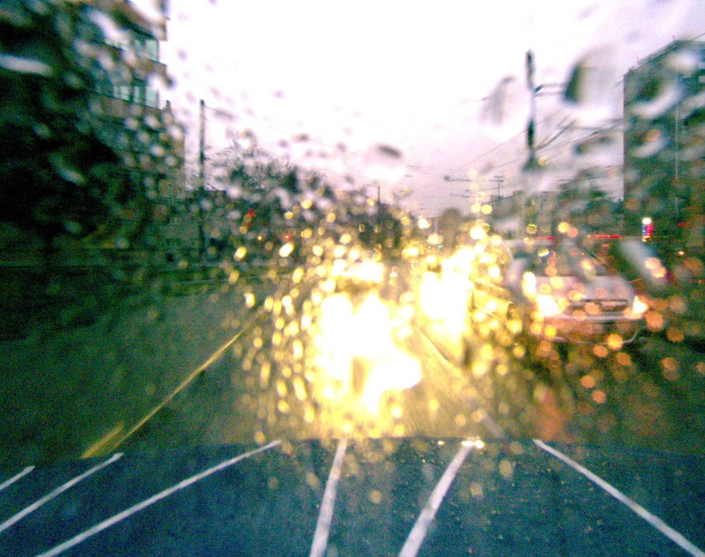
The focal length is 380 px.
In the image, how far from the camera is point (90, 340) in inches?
264

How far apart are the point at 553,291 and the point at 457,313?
3.52m

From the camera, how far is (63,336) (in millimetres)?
6760

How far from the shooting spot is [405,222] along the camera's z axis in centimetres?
5955

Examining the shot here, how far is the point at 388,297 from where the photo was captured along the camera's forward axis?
40.8 feet

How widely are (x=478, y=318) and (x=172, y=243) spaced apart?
50.2 meters

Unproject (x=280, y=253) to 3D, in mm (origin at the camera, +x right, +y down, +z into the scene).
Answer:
(-9725, -3511, 50295)

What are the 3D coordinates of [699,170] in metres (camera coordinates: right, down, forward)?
(35.55, -11.17, 38.56)

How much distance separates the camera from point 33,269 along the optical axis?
21.2m

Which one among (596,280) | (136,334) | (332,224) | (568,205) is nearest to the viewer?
(596,280)

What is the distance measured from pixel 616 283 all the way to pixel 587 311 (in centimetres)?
56

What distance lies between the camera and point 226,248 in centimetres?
4986

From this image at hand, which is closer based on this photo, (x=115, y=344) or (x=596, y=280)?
(x=596, y=280)

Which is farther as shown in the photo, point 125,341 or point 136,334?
point 136,334

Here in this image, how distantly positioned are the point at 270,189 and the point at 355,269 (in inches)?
466

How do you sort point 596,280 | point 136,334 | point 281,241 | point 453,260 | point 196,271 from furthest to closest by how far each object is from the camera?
point 281,241, point 453,260, point 196,271, point 136,334, point 596,280

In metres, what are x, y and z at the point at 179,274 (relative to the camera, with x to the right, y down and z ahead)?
(-9.64, -0.29, 20.81)

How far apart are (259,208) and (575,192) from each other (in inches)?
763

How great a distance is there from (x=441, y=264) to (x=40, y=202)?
21.4m

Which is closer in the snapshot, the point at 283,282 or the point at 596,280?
the point at 596,280

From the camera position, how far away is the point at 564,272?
5601mm

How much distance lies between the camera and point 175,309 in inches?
392

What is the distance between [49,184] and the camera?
50.2 feet
